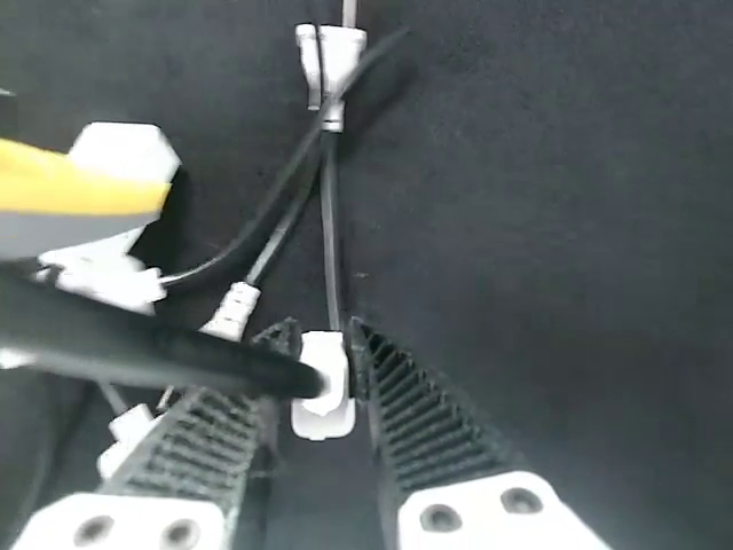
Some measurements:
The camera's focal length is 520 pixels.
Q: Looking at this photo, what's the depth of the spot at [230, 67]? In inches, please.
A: 8.1 in.
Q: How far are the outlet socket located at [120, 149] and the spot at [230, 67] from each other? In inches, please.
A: 2.2 in.
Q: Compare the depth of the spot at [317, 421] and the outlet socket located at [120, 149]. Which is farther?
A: The outlet socket located at [120, 149].
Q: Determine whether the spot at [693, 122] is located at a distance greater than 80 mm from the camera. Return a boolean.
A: True
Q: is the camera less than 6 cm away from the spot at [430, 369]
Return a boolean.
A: False
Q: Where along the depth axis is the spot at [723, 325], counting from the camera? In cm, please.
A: 19.1 cm.
